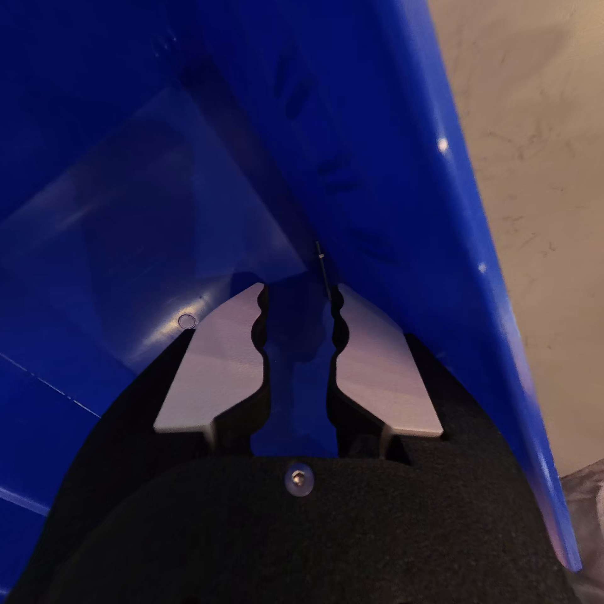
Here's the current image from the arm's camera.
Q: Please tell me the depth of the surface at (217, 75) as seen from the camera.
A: It's about 10.8 centimetres away.
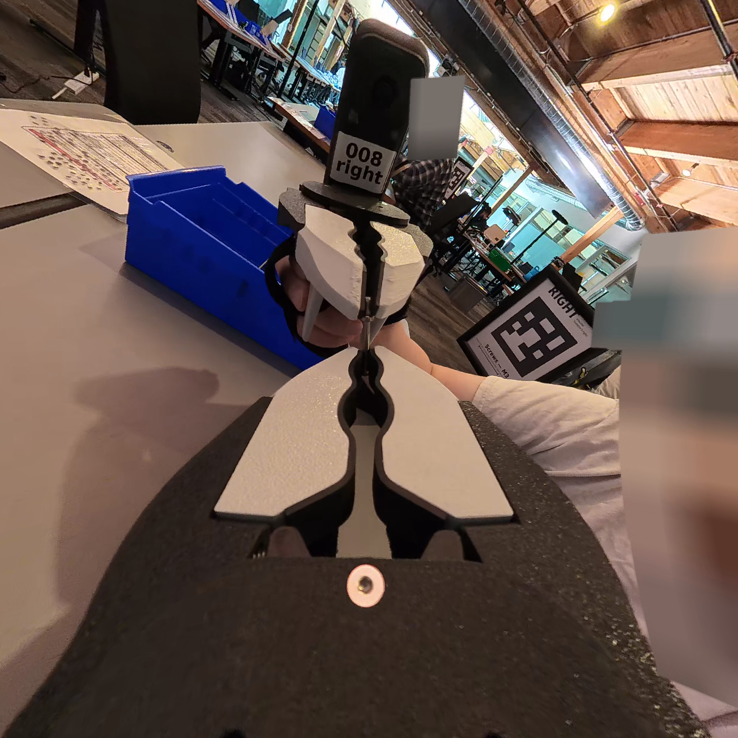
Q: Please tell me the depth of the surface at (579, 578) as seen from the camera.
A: It's about 5.4 centimetres away.
